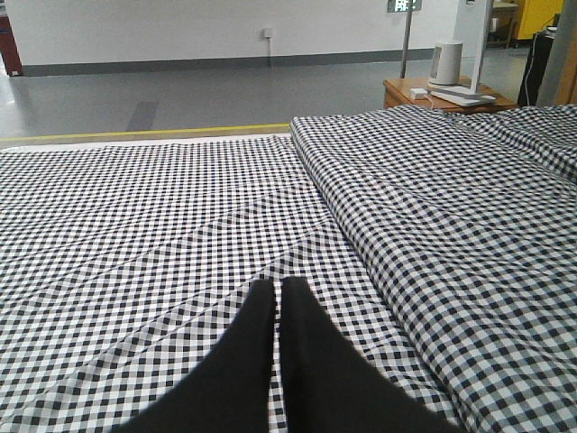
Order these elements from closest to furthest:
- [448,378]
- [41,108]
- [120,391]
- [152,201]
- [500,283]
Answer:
[448,378], [120,391], [500,283], [152,201], [41,108]

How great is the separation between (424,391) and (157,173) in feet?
2.97

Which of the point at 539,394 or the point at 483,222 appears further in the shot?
the point at 483,222

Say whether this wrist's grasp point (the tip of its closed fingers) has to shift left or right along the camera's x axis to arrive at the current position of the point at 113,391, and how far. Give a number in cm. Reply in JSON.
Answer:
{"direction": "left", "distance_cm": 22.9}

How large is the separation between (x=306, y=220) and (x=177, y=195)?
0.35 metres

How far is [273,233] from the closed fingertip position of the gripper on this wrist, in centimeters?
85.3

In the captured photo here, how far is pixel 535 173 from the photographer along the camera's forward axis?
995mm

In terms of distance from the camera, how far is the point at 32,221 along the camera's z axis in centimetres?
103.6

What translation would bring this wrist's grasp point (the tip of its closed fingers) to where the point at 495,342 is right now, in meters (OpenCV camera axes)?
(0.275, 0.154, 0.455)

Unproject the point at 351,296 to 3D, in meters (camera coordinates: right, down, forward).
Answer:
(0.126, 0.174, 0.787)

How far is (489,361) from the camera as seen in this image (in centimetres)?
55.6

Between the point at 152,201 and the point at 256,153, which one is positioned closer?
the point at 152,201

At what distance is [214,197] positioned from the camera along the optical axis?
3.684ft

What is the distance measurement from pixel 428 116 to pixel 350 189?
1.689 feet

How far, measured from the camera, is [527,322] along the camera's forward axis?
0.61m

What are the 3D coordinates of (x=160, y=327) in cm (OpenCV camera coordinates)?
(-19.1, 20.8, 72.2)

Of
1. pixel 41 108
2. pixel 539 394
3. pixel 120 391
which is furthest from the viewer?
pixel 41 108

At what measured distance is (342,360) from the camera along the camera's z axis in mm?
79

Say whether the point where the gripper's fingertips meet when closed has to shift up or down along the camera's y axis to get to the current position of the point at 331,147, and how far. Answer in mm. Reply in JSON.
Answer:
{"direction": "up", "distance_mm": 167}

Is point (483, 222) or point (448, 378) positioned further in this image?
point (483, 222)

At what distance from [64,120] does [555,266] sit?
3424 millimetres

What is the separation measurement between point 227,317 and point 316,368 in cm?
69.4

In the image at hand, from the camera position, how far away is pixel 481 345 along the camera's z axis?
1.894ft

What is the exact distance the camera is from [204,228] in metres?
0.98

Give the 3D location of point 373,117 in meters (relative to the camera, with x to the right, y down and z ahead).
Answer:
(0.292, -0.248, 1.386)

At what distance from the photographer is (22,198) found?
1.14 meters

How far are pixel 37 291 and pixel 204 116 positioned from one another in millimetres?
2670
